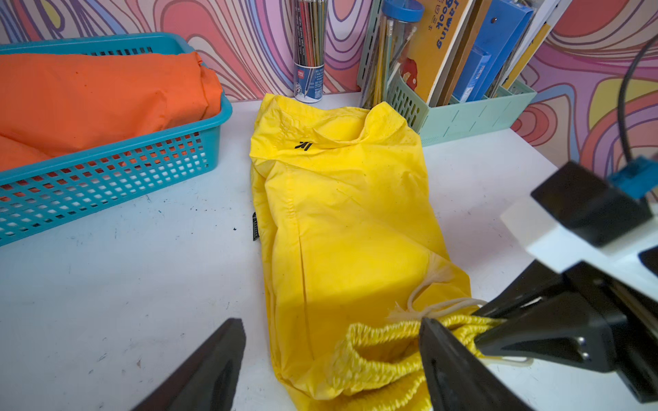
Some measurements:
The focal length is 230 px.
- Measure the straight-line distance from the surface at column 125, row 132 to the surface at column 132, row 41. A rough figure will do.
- Roughly 206 millimeters
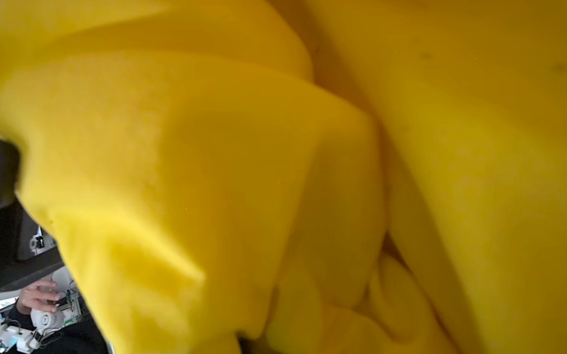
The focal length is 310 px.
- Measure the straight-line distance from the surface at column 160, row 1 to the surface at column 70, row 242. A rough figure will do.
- Roughly 55 millimeters
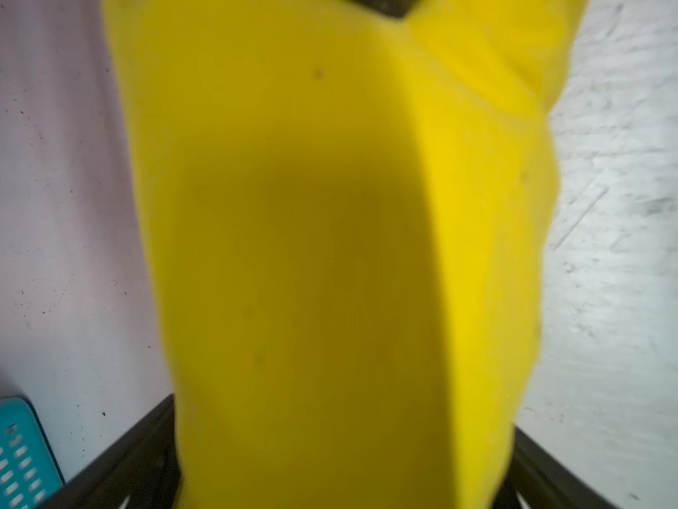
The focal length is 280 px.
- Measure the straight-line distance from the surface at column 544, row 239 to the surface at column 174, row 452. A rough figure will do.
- Roughly 132 millimeters
